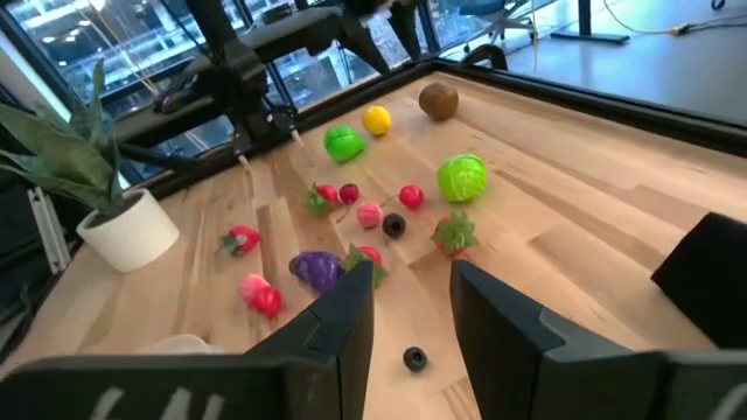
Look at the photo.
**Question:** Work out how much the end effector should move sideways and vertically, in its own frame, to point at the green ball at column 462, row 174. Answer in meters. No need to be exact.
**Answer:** Right by 0.07 m; down by 0.04 m.

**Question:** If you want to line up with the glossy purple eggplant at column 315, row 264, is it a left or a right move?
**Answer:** Left.

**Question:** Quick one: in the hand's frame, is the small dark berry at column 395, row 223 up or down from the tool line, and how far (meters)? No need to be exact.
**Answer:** Down by 0.08 m.

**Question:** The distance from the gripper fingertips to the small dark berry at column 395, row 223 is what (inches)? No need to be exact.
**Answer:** ~10 in.

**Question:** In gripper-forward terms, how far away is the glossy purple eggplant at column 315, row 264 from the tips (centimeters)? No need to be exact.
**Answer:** ~20 cm.

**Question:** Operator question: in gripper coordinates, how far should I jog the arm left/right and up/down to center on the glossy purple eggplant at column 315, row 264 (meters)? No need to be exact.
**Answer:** Left by 0.07 m; down by 0.11 m.

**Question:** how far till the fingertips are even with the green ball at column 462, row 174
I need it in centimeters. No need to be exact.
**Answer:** ~26 cm.

